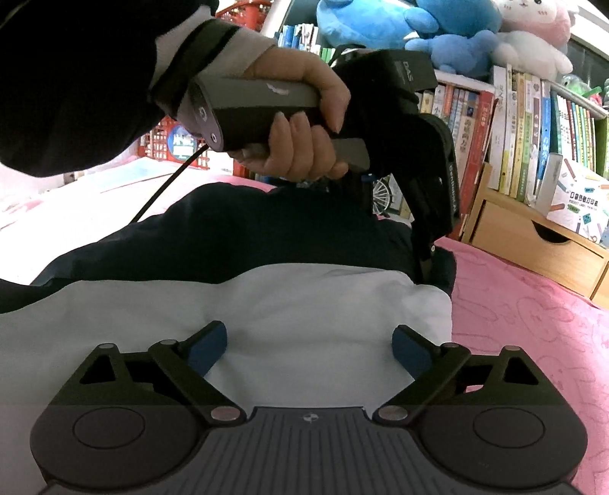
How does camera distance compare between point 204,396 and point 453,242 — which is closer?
point 204,396

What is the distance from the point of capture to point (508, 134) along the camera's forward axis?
323 mm

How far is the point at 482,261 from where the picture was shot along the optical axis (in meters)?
0.323

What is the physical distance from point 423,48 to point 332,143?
299mm

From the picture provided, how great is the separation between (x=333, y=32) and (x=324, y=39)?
21 millimetres

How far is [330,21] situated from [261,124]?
0.334 meters

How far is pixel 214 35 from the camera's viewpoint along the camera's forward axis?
123mm

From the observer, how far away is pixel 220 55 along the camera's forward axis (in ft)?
0.432

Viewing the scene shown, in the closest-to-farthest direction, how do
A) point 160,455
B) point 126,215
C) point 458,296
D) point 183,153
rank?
point 160,455 < point 458,296 < point 126,215 < point 183,153

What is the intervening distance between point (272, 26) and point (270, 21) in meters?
0.014

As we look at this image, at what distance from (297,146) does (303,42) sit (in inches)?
12.05

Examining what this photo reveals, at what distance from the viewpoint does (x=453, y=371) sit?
0.233ft

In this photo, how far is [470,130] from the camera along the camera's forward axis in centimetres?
32.3

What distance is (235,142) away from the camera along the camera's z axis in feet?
0.495

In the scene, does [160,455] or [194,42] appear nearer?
[160,455]

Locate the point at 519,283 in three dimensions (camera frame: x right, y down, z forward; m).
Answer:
(0.259, 0.028, 0.289)

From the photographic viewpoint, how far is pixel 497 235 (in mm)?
334

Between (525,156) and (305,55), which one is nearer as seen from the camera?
(305,55)

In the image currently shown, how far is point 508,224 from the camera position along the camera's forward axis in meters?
0.320

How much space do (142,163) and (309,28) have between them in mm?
440

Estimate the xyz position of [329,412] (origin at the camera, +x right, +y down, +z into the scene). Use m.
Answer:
(0.004, 0.033, 0.056)

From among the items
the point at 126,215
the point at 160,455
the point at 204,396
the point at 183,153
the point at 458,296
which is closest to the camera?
the point at 160,455

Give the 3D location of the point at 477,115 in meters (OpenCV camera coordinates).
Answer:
(0.224, -0.197, 0.306)
